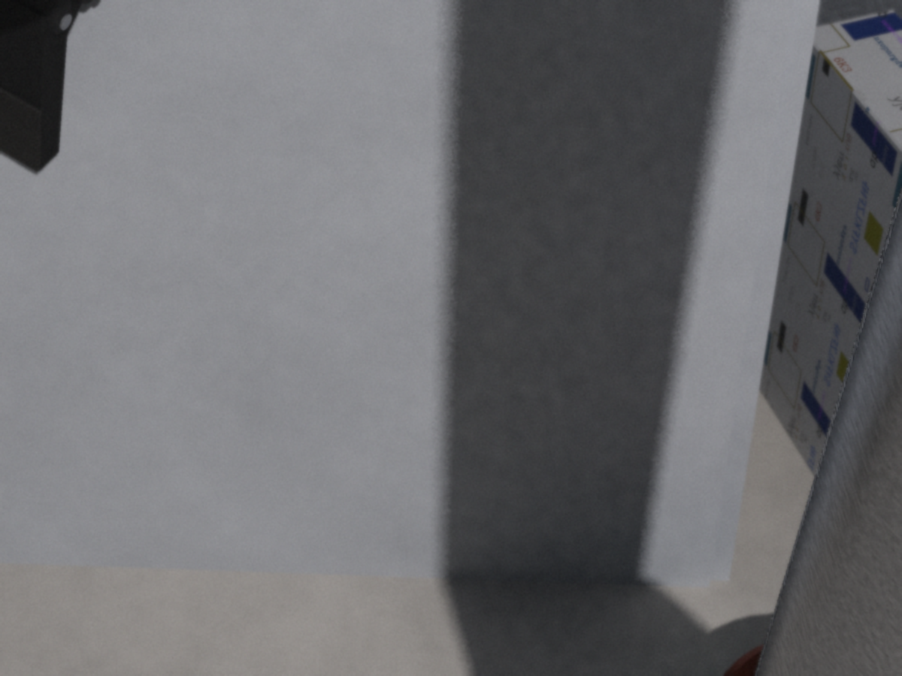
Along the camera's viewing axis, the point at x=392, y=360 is 569mm out.
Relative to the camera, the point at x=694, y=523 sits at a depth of 622mm.
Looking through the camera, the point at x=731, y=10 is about 461mm away.
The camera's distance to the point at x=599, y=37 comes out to 470mm.
